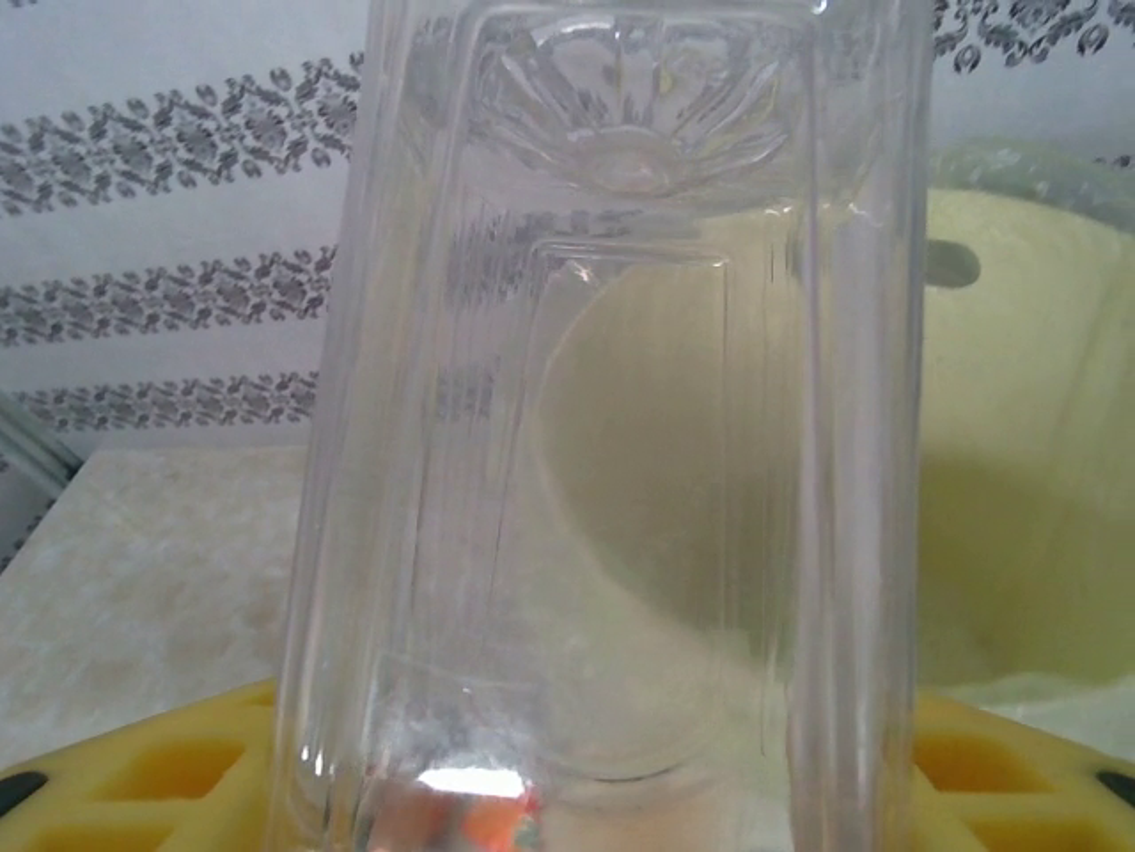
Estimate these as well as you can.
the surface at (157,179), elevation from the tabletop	313 mm
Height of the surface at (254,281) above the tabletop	212 mm
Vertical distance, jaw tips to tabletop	411 mm
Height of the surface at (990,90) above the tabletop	287 mm
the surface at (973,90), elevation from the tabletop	289 mm
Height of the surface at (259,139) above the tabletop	329 mm
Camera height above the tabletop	501 mm
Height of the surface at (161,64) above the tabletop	388 mm
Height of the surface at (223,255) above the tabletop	241 mm
